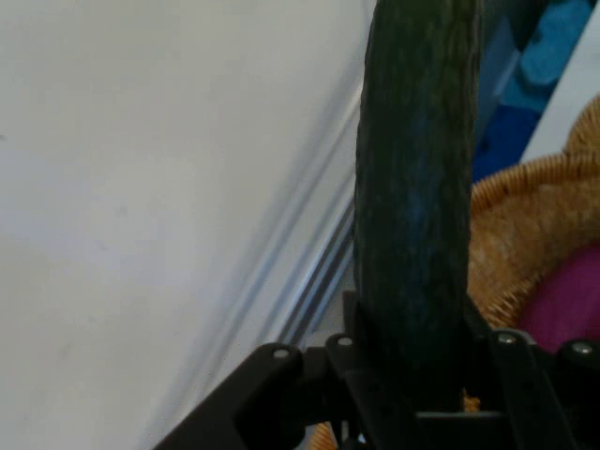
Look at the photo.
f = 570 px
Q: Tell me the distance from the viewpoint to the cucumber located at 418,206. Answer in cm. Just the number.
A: 13.7
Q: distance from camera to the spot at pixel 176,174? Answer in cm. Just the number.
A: 52.3
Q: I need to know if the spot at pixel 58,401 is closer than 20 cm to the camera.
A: no
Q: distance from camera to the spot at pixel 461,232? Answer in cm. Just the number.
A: 14.2
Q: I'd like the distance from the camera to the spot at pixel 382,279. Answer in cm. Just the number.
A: 14.4
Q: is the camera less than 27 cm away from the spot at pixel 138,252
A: no
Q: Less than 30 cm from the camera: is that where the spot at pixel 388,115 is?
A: yes
